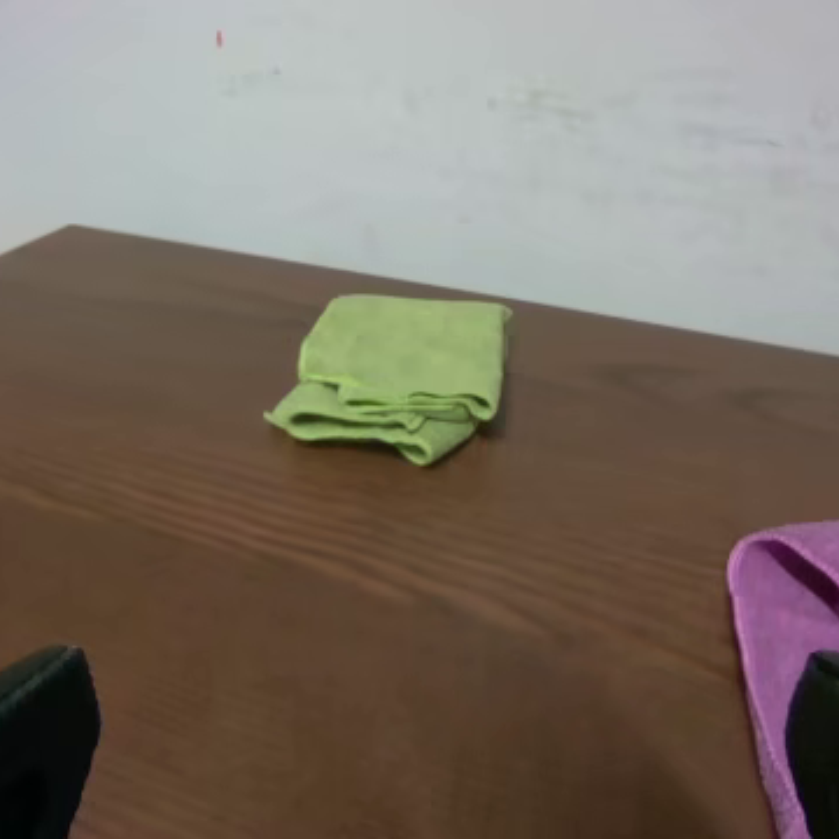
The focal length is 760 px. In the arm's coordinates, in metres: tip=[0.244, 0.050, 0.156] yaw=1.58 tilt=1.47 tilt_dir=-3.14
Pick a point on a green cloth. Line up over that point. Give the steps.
Green cloth: pixel (402, 357)
Going straight down, the gripper lands: below the image
Error right in the image ≈ -0.012 m
Error up in the image ≈ 0.338 m
Image right, in the arm's axes = (cos(yaw), sin(yaw)) = (cos(1.58), sin(1.58)) = (-0.009, 1.000)
Image up, in the arm's axes = (-sin(yaw), cos(yaw)) = (-1.000, -0.009)
Move = error right × image right + error up × image up = -0.012 × (-0.009, 1.000) + 0.338 × (-1.000, -0.009) = (-0.338, -0.015) m
Goal = tip + move = (0.244, 0.050) + (-0.338, -0.015) = (-0.094, 0.035) m
Length of the move = √((-0.338)² + (-0.015)²) = 0.338 m
Lined up before the move (within 0.02 m)? 0.338 ≥ 0.02, so no
